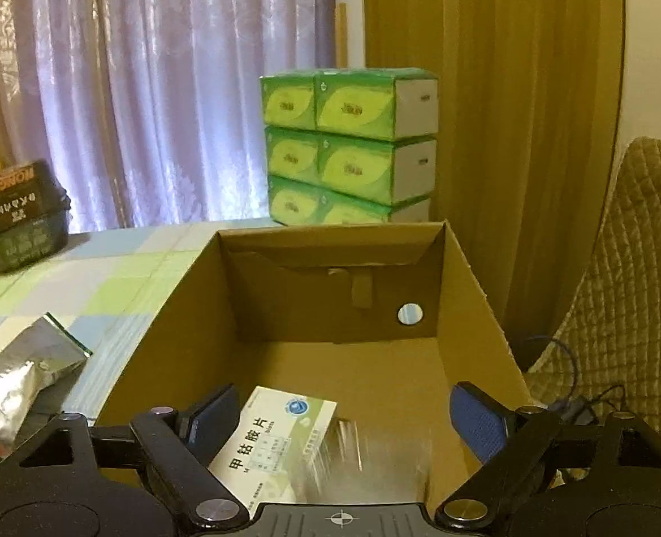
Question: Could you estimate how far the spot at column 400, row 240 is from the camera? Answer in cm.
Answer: 37.0 cm.

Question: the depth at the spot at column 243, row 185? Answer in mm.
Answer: 1573 mm.

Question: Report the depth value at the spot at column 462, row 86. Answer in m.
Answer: 0.631 m.

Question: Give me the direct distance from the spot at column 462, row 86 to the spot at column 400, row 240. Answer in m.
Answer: 0.412 m.

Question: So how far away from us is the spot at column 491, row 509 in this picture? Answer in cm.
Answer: 5.3 cm.

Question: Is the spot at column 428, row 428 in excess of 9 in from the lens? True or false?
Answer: True.

